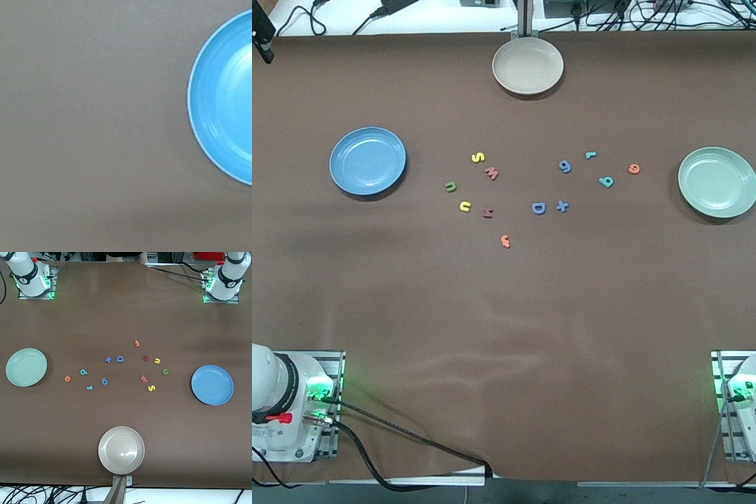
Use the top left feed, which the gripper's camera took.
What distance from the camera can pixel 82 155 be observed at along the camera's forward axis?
1.978ft

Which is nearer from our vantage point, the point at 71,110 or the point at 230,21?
the point at 230,21

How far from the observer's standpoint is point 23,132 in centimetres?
61.3

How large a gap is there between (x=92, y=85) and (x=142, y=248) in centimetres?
19.8

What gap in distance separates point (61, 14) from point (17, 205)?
223 mm

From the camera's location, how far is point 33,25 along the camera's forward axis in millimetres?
599

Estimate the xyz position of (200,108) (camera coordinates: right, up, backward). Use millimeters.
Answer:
(82, 20, -555)

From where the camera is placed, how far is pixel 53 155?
60.9 centimetres

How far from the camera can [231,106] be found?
1.828 ft

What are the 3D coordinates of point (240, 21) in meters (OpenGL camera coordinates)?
(0.122, 0.111, -0.537)

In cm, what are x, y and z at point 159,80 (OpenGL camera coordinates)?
(3.9, 5.0, -57.8)

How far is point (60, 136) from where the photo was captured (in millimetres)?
606

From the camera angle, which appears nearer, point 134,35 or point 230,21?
point 230,21

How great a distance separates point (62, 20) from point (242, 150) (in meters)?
0.243

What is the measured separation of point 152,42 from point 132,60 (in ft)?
0.100

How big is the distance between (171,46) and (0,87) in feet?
0.646

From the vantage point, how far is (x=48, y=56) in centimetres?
59.9

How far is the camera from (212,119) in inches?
21.94

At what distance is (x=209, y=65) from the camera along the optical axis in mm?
553

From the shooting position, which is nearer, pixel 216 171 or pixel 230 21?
pixel 230 21

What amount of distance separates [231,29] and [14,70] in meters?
0.246
